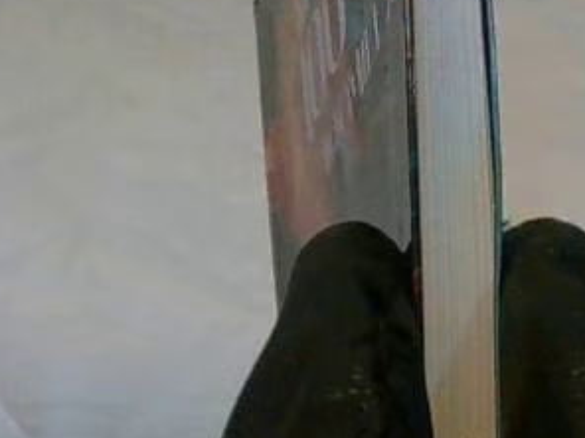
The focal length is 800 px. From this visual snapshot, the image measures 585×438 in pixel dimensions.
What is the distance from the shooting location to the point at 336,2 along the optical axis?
5.55 inches

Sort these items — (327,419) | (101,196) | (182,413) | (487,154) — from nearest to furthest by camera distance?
(327,419)
(487,154)
(182,413)
(101,196)

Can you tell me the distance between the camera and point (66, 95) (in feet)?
1.930

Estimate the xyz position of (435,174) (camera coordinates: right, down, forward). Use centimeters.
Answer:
(1.5, -0.5, 8.5)

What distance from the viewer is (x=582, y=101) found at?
0.529 metres

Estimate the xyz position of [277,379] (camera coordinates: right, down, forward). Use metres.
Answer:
(-0.001, 0.014, 0.072)

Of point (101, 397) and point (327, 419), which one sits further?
point (101, 397)

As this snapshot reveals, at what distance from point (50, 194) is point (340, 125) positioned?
37.5 centimetres

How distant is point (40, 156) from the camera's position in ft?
1.701

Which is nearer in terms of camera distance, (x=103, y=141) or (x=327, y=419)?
(x=327, y=419)

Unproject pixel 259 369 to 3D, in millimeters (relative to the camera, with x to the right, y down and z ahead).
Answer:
(-3, 14, 77)

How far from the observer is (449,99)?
0.284 feet

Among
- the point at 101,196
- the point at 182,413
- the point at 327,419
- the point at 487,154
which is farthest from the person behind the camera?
the point at 101,196

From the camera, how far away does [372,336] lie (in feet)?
0.240

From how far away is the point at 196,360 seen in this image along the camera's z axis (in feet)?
1.255

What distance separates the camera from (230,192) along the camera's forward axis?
0.476 m

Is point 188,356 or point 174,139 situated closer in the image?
point 188,356

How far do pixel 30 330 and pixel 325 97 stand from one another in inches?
11.22

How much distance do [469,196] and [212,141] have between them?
44.8 cm

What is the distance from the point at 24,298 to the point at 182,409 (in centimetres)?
10.4

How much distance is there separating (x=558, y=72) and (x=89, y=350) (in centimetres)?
37.7

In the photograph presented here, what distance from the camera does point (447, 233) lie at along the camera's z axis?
3.26 inches
